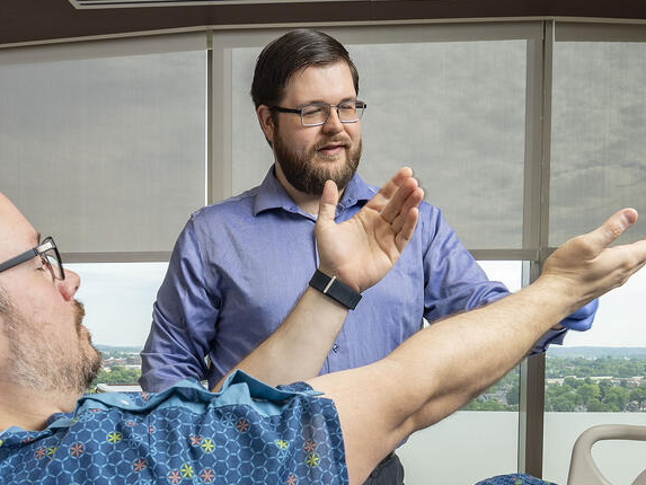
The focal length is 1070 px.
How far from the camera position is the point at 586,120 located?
4178 millimetres

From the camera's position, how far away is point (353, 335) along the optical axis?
6.03 feet

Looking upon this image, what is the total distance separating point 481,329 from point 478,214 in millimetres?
3164

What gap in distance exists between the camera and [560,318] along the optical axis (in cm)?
119

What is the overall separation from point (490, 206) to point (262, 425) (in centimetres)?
337

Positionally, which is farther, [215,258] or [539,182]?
[539,182]

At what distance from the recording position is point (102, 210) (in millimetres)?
4436

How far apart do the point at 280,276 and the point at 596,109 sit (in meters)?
2.64

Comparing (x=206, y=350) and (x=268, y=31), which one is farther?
(x=268, y=31)

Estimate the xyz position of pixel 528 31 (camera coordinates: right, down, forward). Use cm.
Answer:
(80, -83, 418)

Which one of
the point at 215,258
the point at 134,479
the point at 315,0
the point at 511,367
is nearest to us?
the point at 134,479

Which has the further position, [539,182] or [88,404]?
[539,182]

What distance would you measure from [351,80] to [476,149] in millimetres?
2447

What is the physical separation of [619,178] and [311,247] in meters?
2.57

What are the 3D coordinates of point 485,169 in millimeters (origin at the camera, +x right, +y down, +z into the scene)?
(638, -286, 4210)

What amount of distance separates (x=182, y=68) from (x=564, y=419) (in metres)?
2.08

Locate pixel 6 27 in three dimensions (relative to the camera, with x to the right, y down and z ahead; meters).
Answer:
(-1.25, -0.85, 4.23)

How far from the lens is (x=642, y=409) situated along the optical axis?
4344 mm

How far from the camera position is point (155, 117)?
172 inches

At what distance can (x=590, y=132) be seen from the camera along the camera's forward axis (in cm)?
418

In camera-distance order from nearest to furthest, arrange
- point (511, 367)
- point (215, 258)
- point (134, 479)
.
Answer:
1. point (134, 479)
2. point (511, 367)
3. point (215, 258)

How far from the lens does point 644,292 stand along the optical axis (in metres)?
4.25

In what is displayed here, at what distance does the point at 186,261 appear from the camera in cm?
188
